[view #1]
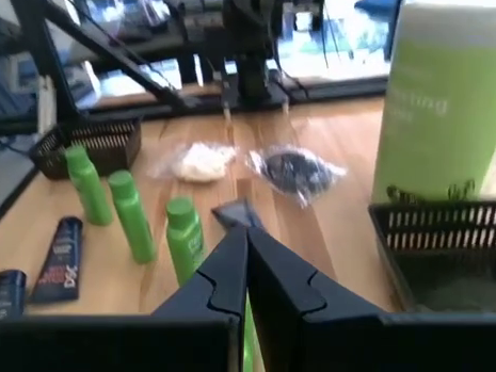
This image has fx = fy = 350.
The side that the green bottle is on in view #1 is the left.
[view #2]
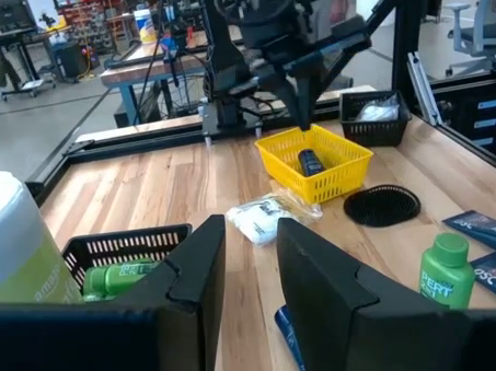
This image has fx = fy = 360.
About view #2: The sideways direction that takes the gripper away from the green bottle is left.
